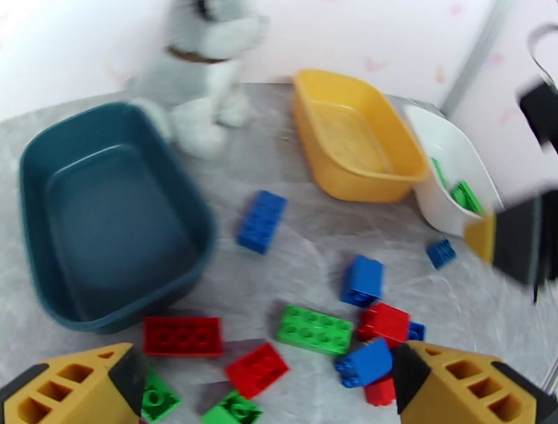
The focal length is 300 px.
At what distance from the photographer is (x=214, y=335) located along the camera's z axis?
0.221 m

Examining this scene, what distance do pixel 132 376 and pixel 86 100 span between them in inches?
18.67

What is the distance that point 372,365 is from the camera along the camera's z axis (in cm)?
21.8

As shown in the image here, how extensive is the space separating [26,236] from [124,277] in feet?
0.345

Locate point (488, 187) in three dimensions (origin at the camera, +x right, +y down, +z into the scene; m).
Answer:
(0.369, -0.053, 0.387)

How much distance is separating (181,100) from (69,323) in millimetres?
247

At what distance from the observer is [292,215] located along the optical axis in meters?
0.332

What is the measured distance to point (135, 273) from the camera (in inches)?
9.86

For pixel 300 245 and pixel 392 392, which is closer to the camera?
pixel 392 392

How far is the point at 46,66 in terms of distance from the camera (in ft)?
0.998

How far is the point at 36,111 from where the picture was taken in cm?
35.0

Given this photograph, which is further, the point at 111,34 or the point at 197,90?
the point at 111,34

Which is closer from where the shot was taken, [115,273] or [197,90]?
[115,273]

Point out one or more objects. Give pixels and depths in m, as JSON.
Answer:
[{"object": "red brick", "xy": [183, 336], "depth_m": 0.215}, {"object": "green brick", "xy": [314, 330], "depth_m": 0.239}, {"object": "empty dark teal container", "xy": [104, 217], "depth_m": 0.274}]

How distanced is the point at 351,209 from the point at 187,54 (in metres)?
0.265

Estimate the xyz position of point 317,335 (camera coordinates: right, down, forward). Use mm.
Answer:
(40, 100, 237)

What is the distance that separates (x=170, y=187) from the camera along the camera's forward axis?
11.02 inches

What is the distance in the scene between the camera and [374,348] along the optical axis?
0.745 ft
